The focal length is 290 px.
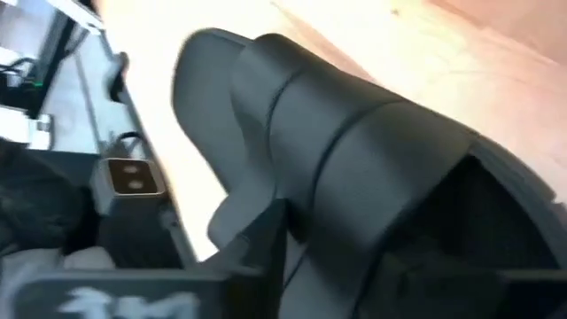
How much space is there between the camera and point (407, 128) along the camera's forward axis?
0.081m

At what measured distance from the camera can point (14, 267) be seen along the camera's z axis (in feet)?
1.602

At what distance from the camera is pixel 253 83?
12.0cm

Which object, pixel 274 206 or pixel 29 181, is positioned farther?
pixel 29 181

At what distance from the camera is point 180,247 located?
23.9 cm

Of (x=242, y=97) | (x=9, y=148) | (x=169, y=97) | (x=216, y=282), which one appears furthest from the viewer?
(x=9, y=148)

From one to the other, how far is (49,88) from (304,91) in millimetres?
613

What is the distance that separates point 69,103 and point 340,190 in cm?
307.1

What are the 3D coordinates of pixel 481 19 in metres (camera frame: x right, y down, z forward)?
(0.088, -0.063, 0.126)

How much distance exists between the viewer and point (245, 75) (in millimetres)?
124

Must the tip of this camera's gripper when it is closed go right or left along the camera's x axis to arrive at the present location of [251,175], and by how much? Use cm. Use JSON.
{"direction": "left", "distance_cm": 2.5}

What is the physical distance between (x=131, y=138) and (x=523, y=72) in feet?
1.020

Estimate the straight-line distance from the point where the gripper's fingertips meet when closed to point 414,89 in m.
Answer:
0.082

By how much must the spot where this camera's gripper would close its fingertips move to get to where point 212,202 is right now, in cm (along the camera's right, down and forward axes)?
(-6.7, 1.4, 11.2)

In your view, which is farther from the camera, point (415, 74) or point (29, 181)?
point (29, 181)

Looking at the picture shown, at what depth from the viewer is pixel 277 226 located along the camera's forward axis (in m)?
0.080

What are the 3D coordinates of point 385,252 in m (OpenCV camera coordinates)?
(0.024, 0.022, 0.067)

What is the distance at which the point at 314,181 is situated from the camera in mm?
92

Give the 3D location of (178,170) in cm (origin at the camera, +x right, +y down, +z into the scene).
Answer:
(-9.3, 0.9, 25.2)

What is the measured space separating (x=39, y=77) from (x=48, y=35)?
0.074 m

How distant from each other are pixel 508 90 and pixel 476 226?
0.063 metres

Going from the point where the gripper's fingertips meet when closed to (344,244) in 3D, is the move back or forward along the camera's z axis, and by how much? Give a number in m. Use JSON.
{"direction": "back", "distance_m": 0.024}

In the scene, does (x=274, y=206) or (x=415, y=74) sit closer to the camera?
(x=274, y=206)

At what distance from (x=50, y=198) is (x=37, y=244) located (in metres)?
0.087

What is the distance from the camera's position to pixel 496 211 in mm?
93

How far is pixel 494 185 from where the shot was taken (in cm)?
9.2

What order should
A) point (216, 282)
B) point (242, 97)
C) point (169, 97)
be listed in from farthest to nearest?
point (169, 97) → point (242, 97) → point (216, 282)
